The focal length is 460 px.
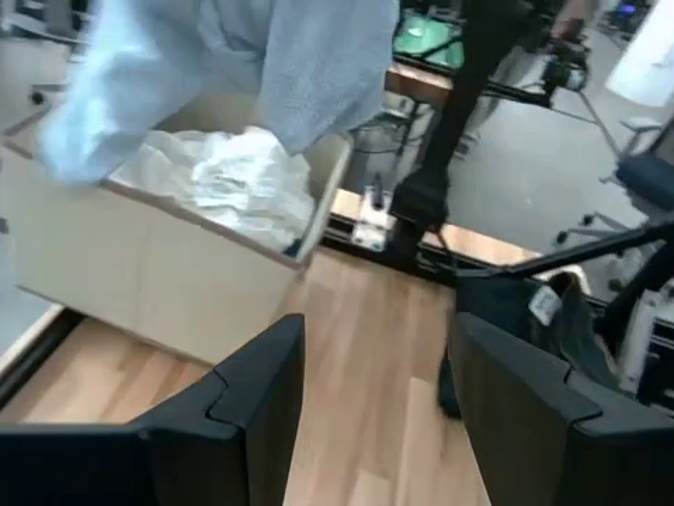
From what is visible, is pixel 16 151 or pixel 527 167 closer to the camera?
pixel 16 151

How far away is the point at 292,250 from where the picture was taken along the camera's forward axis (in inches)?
20.90

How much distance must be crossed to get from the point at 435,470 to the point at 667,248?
0.45 m

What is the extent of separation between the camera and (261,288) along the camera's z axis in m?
0.44

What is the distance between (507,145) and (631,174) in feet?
4.38

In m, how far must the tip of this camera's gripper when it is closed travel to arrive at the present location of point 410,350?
0.55

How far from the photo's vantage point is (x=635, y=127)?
2351 mm

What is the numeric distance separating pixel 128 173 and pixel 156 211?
12.8 centimetres

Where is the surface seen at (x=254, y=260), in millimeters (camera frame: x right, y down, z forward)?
(-76, 7, 419)

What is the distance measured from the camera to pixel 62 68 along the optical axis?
2882 mm

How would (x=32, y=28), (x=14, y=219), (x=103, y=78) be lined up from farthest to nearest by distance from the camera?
(x=32, y=28), (x=14, y=219), (x=103, y=78)

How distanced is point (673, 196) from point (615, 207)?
1.02m

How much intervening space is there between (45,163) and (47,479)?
1.437 ft

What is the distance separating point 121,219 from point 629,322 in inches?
28.64

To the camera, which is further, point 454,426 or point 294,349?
point 454,426

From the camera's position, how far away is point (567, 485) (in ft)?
0.20

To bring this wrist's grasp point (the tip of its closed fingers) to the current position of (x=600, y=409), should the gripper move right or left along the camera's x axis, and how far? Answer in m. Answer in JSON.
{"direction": "right", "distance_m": 0.026}

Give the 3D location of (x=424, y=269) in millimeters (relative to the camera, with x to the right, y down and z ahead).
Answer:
(145, 27, 752)

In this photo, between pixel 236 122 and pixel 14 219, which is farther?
pixel 236 122

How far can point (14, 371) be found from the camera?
471mm

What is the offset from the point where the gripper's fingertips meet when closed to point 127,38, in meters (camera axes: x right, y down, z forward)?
(-0.173, -0.186, 0.242)

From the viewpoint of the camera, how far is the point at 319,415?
1.733 feet

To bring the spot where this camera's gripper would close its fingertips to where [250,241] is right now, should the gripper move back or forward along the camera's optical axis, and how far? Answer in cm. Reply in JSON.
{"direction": "forward", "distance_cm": 30.5}

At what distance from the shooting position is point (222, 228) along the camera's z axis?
1.359 feet

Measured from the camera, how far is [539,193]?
3.06 meters

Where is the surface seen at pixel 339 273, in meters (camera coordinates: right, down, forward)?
(0.003, 0.032, 0.721)

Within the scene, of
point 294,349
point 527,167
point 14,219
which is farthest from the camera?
point 527,167
